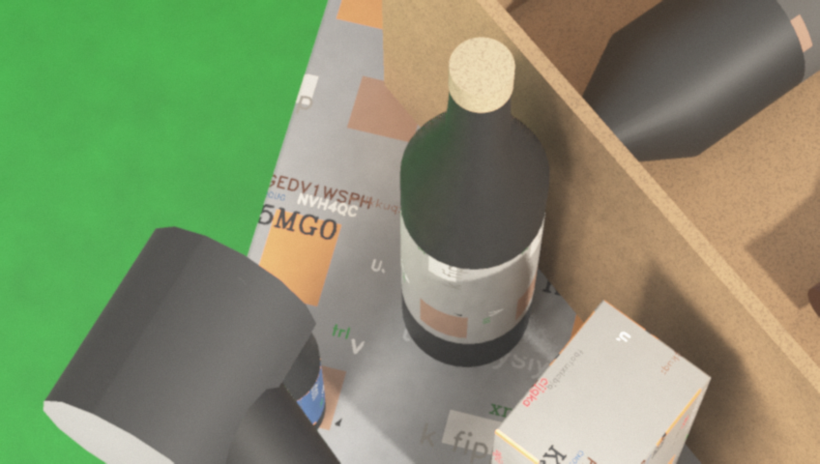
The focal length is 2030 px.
How far is the bottle at 701,71 from me, looking through this camera?

1.16 meters.

Checking: how far is the bottle at 701,71 from the point at 8,301?

1.16 meters.

I'm trying to figure out if the point at 694,403 or the point at 561,54 is closer to the camera. Which?

The point at 694,403.

The point at 569,250 — depth?

1.14 meters.

what's the real distance the point at 569,250 to the point at 694,403

0.16 meters.

